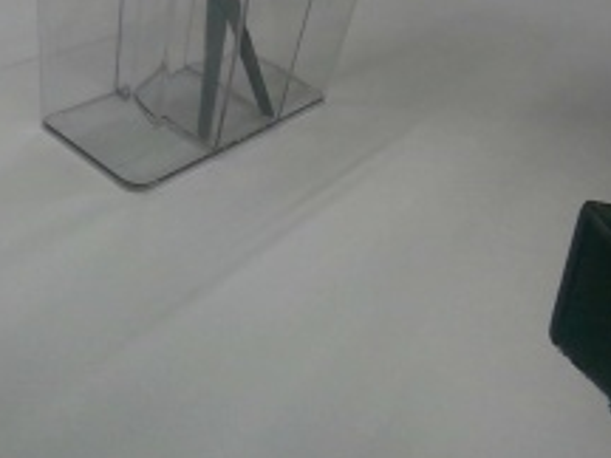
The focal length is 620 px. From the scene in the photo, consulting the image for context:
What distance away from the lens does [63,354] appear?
6.20 inches

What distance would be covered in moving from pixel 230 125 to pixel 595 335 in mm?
181

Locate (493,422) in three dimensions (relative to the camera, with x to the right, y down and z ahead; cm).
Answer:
(5.2, 5.5, 18.1)

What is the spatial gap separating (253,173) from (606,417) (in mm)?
144

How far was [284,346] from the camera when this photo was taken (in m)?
0.182

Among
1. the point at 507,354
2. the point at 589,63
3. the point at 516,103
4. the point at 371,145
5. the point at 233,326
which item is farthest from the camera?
the point at 589,63

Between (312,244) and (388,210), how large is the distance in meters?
0.044

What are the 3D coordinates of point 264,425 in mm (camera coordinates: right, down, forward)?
(-11, 51, 159)

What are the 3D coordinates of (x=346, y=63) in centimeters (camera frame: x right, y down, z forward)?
(2.1, -9.3, 35.4)

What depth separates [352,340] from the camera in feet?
0.628

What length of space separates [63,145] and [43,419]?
0.401ft

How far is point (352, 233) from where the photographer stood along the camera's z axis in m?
0.234

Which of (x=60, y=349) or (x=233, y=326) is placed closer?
(x=60, y=349)

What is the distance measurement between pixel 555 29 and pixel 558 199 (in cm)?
23.9

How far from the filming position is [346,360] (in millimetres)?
185

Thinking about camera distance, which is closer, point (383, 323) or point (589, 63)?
point (383, 323)

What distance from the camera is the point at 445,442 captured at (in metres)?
0.171

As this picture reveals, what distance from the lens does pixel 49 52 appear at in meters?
0.210

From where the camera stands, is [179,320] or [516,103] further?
[516,103]

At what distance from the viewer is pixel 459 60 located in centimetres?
39.4

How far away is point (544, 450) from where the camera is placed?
179 millimetres

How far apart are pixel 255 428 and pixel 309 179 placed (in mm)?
121

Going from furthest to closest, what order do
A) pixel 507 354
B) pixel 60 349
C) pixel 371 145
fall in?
pixel 371 145, pixel 507 354, pixel 60 349
